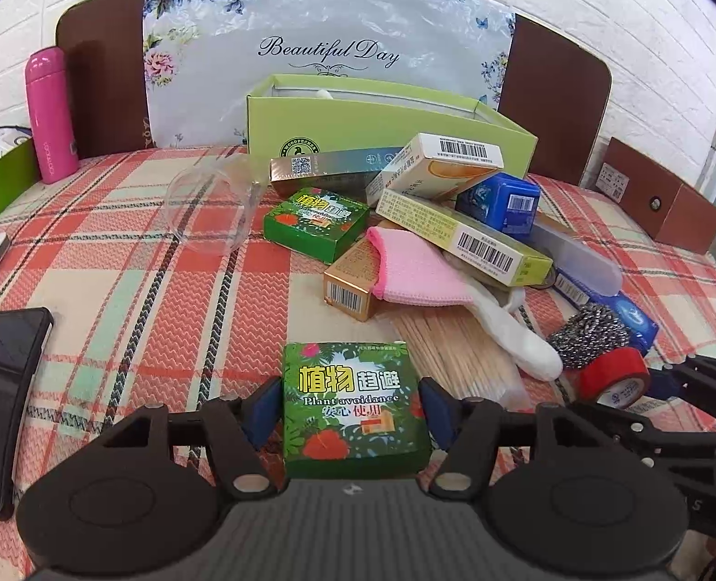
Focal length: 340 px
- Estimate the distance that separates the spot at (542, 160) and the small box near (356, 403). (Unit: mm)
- 509 millimeters
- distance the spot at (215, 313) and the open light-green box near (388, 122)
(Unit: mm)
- 205 millimeters
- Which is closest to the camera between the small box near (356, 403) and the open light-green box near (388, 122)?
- the small box
